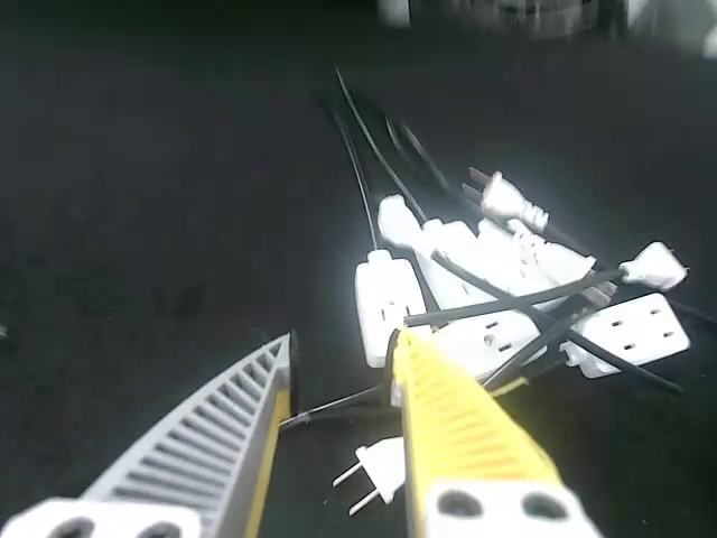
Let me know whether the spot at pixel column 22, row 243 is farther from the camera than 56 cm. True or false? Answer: false
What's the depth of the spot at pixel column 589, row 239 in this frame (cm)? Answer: 28 cm
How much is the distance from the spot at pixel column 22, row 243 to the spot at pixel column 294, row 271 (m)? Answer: 0.13 m
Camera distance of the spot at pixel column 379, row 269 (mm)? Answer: 247 mm
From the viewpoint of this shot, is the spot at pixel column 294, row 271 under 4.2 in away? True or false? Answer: false
